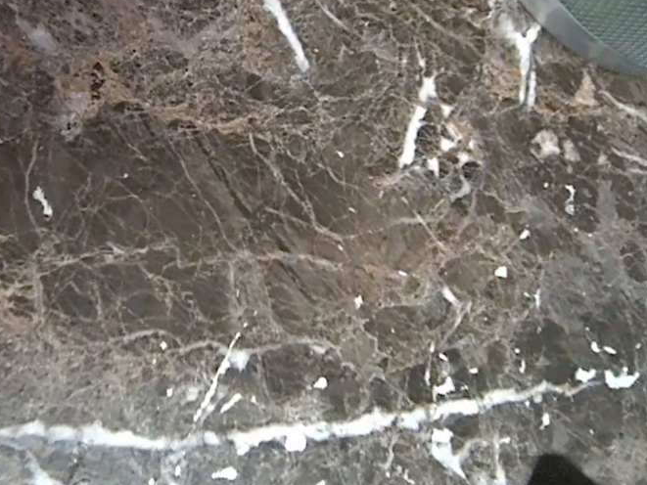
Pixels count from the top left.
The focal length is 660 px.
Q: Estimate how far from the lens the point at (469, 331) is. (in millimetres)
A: 292 mm
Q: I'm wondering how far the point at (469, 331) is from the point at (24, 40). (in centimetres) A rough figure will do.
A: 20 cm
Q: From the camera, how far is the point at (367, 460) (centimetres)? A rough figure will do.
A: 27 cm
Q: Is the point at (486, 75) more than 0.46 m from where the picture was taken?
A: no
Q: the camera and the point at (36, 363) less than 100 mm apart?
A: no
